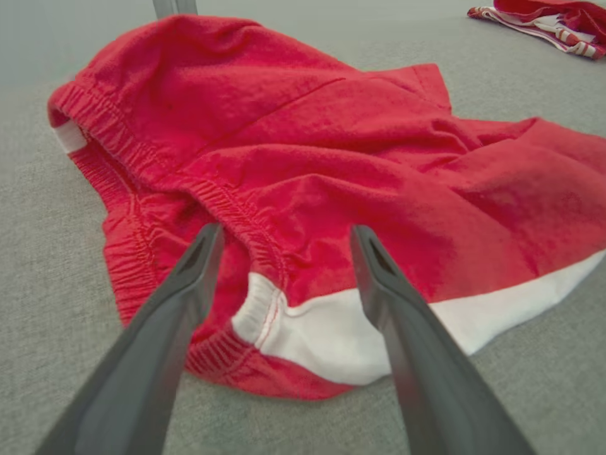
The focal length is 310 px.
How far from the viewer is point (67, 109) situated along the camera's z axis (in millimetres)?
124

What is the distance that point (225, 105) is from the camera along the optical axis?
151mm

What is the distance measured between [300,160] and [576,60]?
1.331ft

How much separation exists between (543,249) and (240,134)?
15.0cm

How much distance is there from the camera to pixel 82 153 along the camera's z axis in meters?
0.162

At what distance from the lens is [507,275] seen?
142mm

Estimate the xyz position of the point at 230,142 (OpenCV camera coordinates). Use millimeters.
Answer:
(-37, -44, 154)

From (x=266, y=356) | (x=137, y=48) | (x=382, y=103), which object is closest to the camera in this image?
(x=266, y=356)

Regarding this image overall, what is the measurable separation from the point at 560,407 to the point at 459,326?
5.0cm

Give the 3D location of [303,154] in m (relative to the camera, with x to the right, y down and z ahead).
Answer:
(0.000, -0.034, 0.142)

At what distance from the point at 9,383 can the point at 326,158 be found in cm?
15.7

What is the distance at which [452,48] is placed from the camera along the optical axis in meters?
0.342

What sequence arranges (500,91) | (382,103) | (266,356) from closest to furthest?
1. (266,356)
2. (382,103)
3. (500,91)

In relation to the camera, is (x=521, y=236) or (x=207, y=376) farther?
(x=521, y=236)

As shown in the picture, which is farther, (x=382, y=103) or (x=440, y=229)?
(x=382, y=103)

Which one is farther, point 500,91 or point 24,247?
point 500,91

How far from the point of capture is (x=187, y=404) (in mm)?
110

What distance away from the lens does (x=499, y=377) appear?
131mm

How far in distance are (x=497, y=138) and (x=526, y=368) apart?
104mm

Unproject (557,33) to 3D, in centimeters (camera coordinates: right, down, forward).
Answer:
(31.2, -23.7, 37.8)

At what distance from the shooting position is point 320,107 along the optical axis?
0.152 metres

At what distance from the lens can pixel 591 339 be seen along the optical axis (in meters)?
0.146
